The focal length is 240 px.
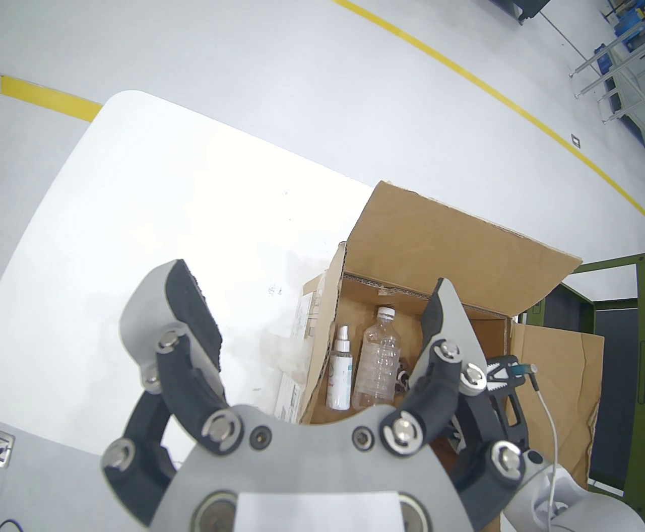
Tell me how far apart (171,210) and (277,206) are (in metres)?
0.184

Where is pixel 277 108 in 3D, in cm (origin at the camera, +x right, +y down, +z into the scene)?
(-18.1, -79.7, 117.8)

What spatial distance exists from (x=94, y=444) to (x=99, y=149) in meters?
0.470

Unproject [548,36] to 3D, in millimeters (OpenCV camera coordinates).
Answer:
(2757, -2719, 2377)

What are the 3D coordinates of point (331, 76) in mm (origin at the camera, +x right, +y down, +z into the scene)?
(99, -1080, 1312)

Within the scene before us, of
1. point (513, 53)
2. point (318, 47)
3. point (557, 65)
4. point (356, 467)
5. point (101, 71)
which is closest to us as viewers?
point (356, 467)

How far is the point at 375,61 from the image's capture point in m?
1.434

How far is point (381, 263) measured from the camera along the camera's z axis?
0.284m

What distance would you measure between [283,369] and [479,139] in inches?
78.04

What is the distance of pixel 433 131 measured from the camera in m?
1.462

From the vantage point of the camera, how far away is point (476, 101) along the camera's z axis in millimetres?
1656

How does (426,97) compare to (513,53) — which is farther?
(513,53)

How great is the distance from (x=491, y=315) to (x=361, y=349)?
219mm

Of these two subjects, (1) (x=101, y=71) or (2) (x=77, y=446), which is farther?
(1) (x=101, y=71)

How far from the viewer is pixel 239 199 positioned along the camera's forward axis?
1.447ft

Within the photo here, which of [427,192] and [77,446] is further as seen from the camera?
[427,192]

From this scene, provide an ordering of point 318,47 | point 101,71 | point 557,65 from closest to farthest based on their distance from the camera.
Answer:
point 101,71, point 318,47, point 557,65

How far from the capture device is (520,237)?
0.824 feet

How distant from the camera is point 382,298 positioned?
0.382 meters

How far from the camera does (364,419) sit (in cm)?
6.1

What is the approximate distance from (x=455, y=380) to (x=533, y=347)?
1.320 ft

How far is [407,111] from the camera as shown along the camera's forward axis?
1.433 metres

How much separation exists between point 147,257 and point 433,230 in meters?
0.418
